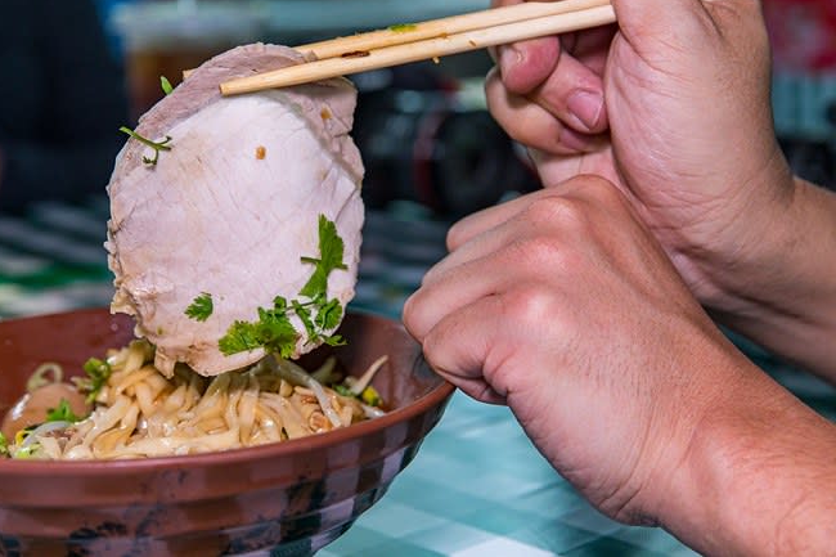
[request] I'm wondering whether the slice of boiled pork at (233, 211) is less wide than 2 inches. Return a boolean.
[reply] false
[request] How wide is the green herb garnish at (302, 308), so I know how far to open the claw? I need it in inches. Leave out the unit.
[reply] 1.0
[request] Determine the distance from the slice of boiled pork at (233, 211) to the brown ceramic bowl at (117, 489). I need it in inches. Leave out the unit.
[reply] 4.2
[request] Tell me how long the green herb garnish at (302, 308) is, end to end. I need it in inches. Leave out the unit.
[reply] 1.9
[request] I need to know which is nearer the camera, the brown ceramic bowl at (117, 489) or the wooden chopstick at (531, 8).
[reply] brown ceramic bowl
